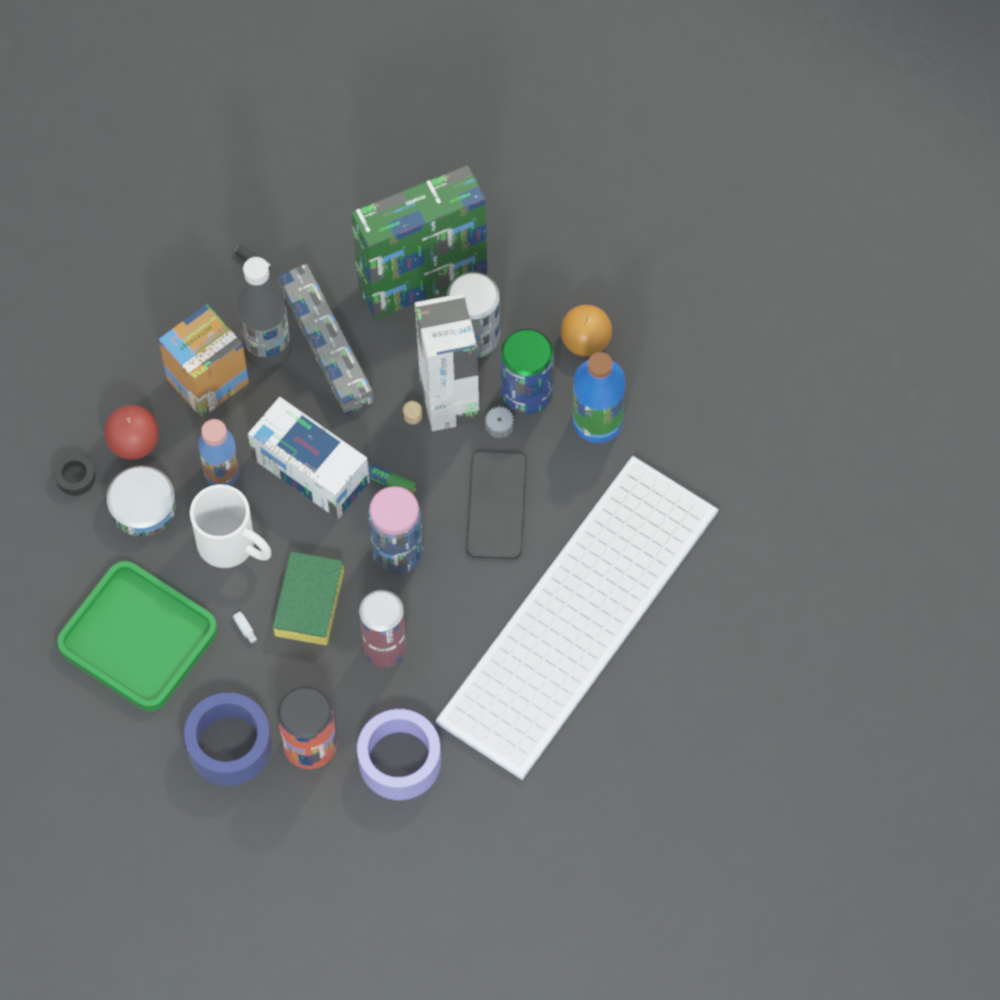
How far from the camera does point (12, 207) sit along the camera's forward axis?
192.84 inches

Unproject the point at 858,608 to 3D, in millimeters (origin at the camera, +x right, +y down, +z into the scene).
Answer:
(449, 136, 4664)

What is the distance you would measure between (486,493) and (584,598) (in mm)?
191

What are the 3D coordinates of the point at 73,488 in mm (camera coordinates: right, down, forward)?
(-540, -15, 4717)

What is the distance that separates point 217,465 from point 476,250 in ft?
1.44

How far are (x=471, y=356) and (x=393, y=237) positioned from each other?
0.19m

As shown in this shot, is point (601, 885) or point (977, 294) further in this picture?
point (977, 294)

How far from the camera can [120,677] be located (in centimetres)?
463.3

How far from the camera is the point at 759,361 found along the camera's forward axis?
4801mm

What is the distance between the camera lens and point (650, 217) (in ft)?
16.03

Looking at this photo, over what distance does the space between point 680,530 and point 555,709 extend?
287 mm

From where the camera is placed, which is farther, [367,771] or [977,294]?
[977,294]

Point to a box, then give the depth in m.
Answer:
(204,360), 4.675 m

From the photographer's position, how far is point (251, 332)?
4.71m

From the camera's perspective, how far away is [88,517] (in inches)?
185.90

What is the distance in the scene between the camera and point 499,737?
4.58m

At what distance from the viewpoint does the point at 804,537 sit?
470.3cm
